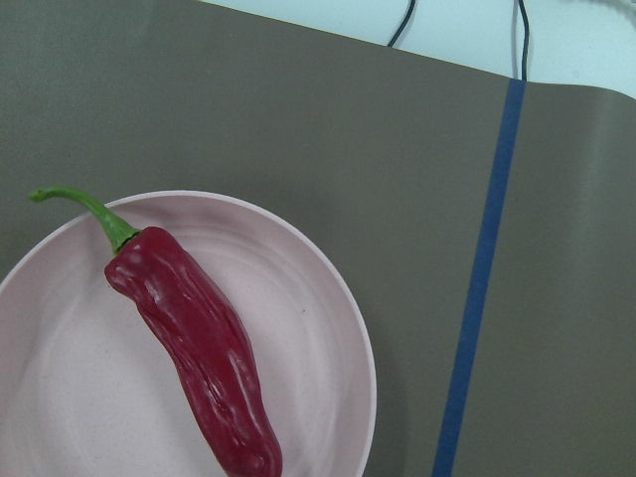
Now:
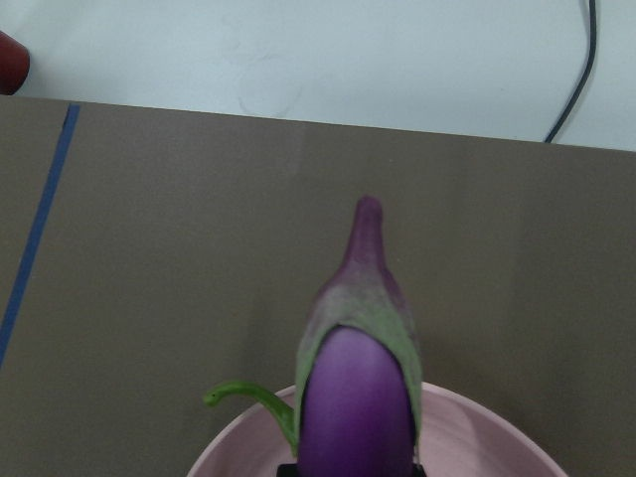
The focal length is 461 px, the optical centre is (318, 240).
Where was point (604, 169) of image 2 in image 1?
[394, 62]
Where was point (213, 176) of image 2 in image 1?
[59, 27]
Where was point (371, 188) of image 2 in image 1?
[211, 55]
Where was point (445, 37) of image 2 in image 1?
out of view
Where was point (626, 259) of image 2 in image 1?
[401, 130]
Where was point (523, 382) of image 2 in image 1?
[317, 216]
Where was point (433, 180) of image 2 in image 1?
[265, 55]
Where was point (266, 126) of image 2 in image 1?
out of view
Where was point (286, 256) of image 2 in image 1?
[126, 106]
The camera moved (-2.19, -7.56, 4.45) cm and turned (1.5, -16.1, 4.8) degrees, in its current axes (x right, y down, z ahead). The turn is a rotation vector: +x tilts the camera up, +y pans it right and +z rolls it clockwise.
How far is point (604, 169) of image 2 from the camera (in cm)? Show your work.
Same point in image 1: (394, 62)
Lens distortion: small
Corrected for the turn = (394, 62) rotated by (-1.5, 16.1, -4.8) degrees = (519, 49)
Shift in y = 49 − 169 = -120 px
Pixels from centre = 49 − 240 = -191 px
Depth = (focal length × move down − pixels from centre × move ahead) / shift = (461 × (-7.56) − (-191) × 4.45) / (-120) = (-3485.16 − (-849.95)) / (-120) = -2635.21 / (-120) = 22.0 cm
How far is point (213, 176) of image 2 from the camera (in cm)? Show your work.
Same point in image 1: (59, 27)
Lens distortion: small
Corrected for the turn = (59, 27) rotated by (-1.5, 16.1, -4.8) degrees = (197, 78)
Shift in y = 78 − 176 = -98 px
Pixels from centre = 78 − 240 = -162 px
Depth = (focal length × move down − pixels from centre × move ahead) / shift = (461 × (-7.56) − (-162) × 4.45) / (-98) = (-3485.16 − (-720.9)) / (-98) = -2764.26 / (-98) = 28.2 cm
